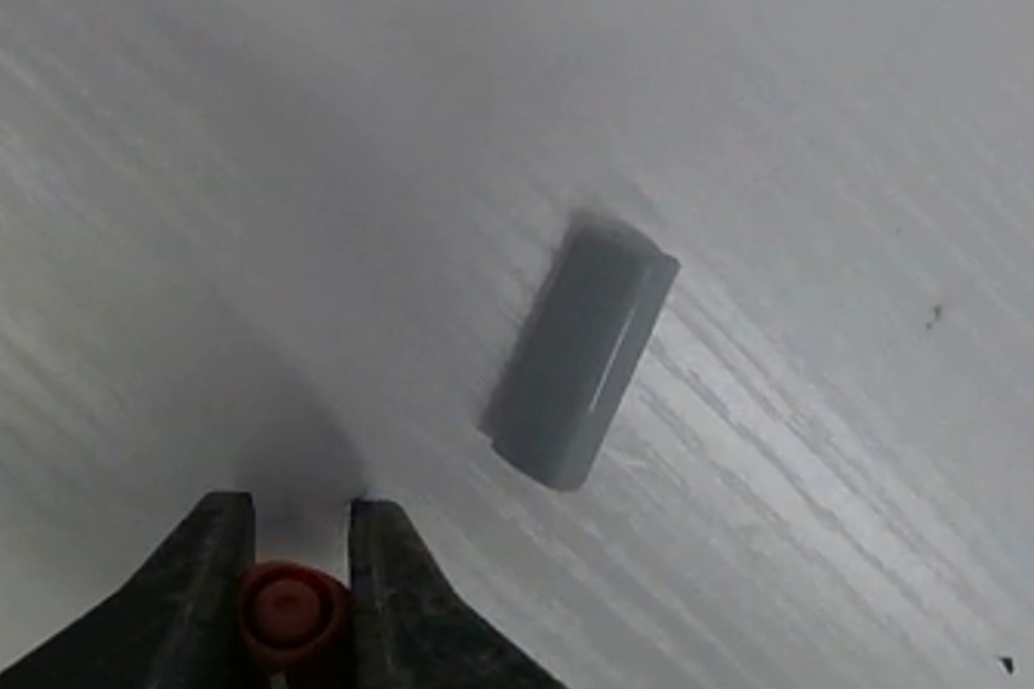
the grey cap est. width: 1.4 centimeters
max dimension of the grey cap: 3.2 centimeters
